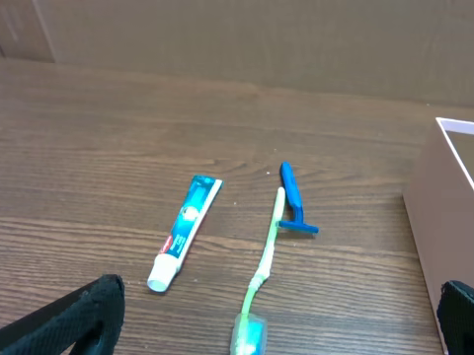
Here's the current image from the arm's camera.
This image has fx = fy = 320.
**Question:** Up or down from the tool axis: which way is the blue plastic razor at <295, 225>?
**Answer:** Move down.

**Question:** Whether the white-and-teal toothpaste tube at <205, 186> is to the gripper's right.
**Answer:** no

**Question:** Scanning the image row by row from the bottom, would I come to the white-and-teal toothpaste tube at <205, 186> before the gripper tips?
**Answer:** No.

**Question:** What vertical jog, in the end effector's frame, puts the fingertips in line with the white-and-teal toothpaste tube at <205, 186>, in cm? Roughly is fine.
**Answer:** Shift 9 centimeters down.

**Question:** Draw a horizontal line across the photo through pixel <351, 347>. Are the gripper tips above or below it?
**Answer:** The gripper tips appear above pixel <351, 347> in the photo.

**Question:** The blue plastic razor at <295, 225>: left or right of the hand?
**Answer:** It's right for the blue plastic razor at <295, 225>.

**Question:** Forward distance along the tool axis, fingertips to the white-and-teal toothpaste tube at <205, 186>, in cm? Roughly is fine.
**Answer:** Approximately 23 centimeters.

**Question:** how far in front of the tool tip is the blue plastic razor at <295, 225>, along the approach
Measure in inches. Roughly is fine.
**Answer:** Something like 8 inches.

